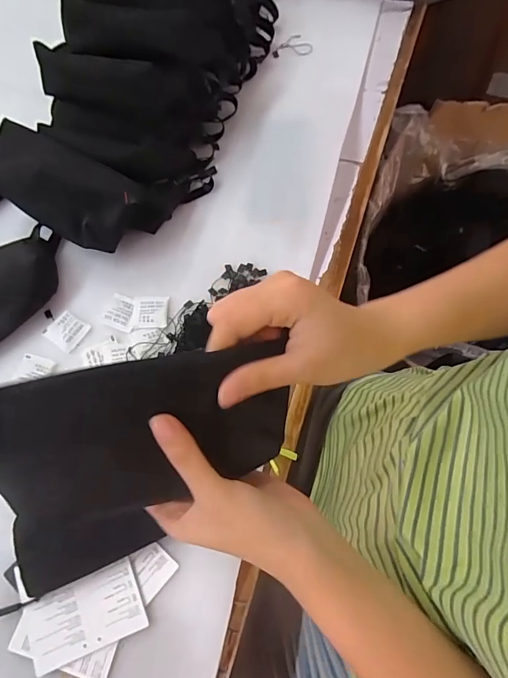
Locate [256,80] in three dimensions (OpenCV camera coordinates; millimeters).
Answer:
(-2, -356, 619)

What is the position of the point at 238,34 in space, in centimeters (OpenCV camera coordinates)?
(-2.4, -36.6, 54.5)

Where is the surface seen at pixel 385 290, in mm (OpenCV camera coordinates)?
(309, -108, 1041)

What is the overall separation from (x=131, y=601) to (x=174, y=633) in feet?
0.148

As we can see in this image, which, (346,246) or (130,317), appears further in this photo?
(346,246)

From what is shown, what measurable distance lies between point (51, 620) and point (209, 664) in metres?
0.141

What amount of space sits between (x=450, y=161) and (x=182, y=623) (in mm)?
1007

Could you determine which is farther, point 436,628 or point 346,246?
point 346,246

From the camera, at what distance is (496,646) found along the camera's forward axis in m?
0.211

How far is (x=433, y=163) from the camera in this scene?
0.990m

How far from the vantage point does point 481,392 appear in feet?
0.995

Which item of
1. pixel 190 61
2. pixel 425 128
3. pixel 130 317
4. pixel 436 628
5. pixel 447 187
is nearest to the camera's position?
pixel 436 628

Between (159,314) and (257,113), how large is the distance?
32.0cm

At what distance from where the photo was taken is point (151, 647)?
31.4 centimetres

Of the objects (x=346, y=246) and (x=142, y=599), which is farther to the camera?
(x=346, y=246)

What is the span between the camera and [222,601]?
12.79 inches

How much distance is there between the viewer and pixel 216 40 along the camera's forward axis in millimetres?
514

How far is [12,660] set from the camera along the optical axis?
0.300 meters

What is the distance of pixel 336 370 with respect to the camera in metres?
0.255

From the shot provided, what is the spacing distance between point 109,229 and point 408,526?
40.6 centimetres

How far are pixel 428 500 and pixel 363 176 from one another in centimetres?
40.9

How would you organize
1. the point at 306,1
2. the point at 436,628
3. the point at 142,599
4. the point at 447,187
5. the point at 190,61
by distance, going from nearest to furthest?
the point at 436,628
the point at 142,599
the point at 190,61
the point at 306,1
the point at 447,187

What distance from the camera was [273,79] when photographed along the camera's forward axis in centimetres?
62.0
